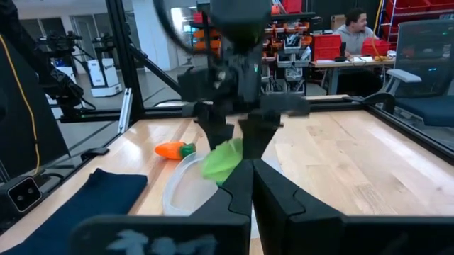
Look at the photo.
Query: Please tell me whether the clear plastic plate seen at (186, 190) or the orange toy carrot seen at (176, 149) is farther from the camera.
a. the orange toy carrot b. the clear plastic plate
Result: a. the orange toy carrot
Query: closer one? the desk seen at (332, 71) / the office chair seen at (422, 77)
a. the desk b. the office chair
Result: b. the office chair
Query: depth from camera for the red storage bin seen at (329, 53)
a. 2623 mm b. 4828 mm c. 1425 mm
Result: a. 2623 mm
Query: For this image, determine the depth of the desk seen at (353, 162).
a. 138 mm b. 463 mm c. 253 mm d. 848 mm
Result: b. 463 mm
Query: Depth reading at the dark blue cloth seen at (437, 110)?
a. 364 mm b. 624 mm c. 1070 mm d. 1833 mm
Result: d. 1833 mm
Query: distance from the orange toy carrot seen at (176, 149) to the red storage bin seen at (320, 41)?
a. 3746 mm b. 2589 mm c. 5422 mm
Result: b. 2589 mm
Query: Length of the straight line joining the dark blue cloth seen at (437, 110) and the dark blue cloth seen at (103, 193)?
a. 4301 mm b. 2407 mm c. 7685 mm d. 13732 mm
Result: b. 2407 mm
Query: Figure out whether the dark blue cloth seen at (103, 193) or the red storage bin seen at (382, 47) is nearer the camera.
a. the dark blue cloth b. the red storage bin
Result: a. the dark blue cloth
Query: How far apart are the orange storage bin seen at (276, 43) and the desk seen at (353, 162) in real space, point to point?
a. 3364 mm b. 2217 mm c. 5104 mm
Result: b. 2217 mm
